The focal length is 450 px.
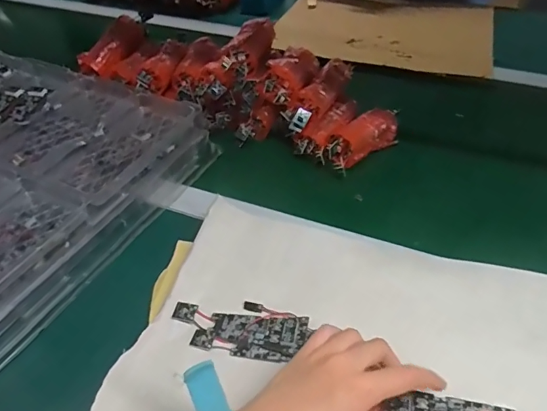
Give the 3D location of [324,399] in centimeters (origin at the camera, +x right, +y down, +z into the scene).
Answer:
(3.2, 12.3, 28.4)

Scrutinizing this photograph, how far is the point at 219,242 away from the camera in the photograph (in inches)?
16.63

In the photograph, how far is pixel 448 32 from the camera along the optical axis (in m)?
0.84

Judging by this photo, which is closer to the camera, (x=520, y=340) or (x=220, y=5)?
(x=520, y=340)

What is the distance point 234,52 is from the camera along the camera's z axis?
0.56 meters

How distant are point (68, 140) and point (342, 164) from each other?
32.6 cm

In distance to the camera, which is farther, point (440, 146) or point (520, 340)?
point (440, 146)

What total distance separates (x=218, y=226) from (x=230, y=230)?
0.041 ft

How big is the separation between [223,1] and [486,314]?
80.0 centimetres

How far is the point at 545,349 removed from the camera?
13.99 inches

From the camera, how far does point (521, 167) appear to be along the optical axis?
0.59 m

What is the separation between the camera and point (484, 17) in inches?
35.25

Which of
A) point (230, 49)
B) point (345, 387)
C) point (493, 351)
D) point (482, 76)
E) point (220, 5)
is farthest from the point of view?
point (220, 5)

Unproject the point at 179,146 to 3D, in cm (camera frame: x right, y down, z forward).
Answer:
(-10.9, -6.8, 51.7)

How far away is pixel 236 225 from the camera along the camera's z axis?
0.43 m

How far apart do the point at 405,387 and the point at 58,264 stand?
0.30 meters

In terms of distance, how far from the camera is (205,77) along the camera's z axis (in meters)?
0.58

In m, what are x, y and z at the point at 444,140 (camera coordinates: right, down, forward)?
(0.233, -0.089, 0.613)

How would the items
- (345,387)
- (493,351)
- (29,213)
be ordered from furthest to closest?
1. (29,213)
2. (493,351)
3. (345,387)

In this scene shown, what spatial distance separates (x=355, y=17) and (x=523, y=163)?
0.47 metres

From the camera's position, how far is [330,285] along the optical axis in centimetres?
41.1

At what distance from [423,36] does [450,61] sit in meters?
0.10

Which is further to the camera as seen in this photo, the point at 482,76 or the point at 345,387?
the point at 482,76
